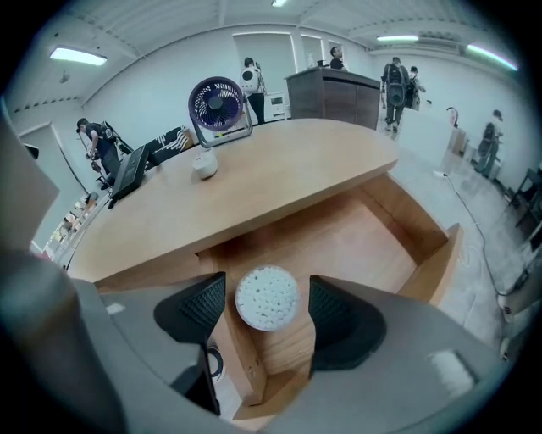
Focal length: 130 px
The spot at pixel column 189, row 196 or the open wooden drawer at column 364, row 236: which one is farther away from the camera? open wooden drawer at column 364, row 236
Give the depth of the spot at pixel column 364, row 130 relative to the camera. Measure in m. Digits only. 0.243
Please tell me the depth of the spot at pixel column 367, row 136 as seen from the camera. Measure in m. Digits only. 0.209
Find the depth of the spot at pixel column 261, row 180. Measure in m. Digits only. 0.134
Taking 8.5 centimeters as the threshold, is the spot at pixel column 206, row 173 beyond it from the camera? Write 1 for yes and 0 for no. 1
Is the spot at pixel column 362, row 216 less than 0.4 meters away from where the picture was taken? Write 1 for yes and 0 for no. 1
